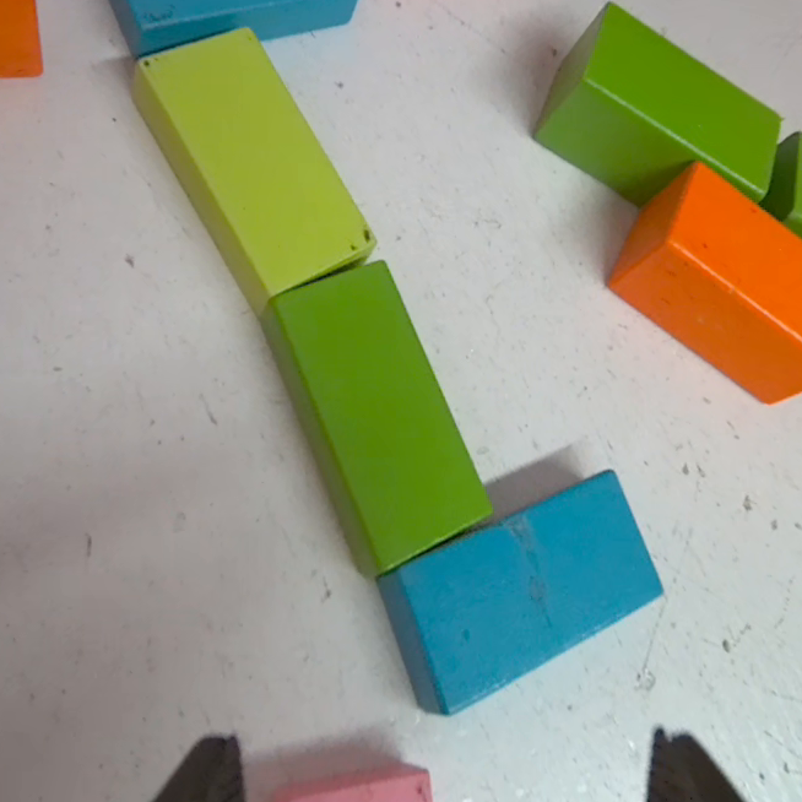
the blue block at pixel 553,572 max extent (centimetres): 6
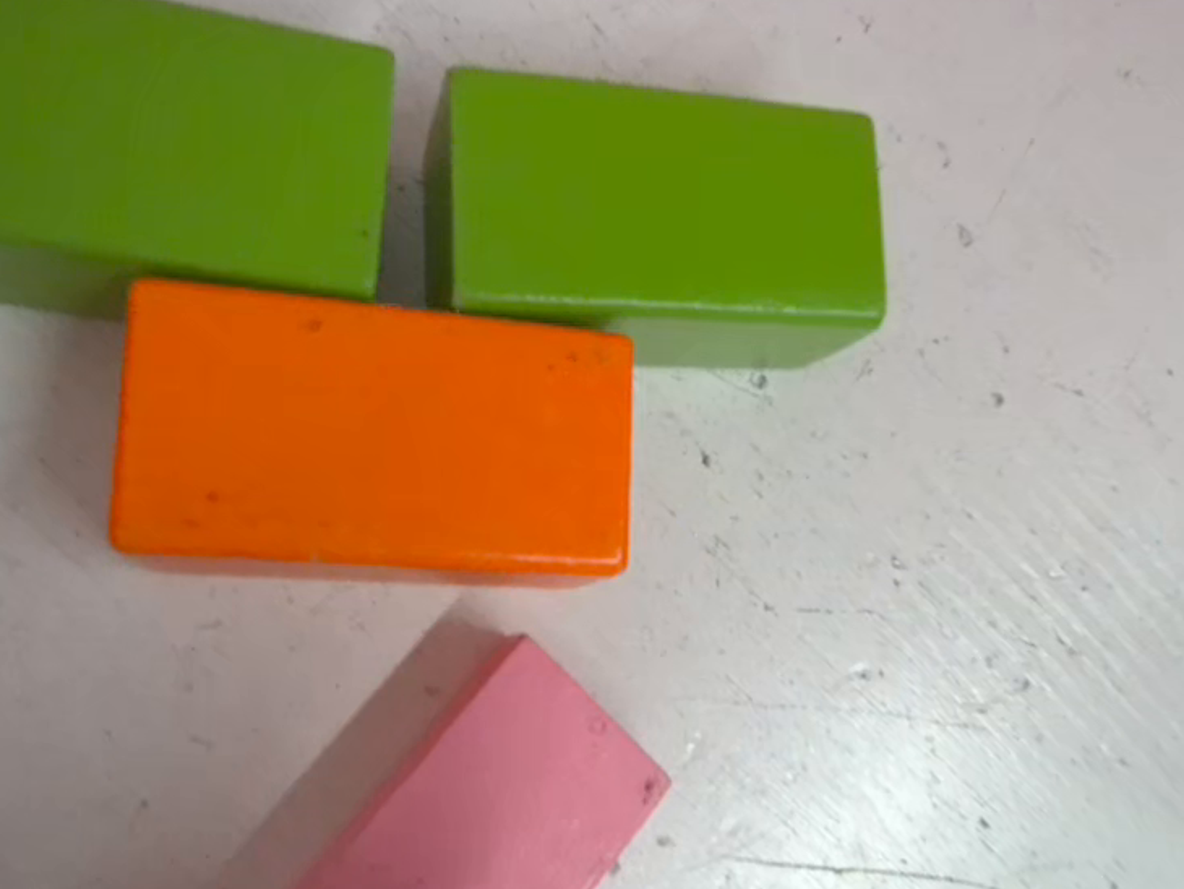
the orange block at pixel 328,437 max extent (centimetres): 6
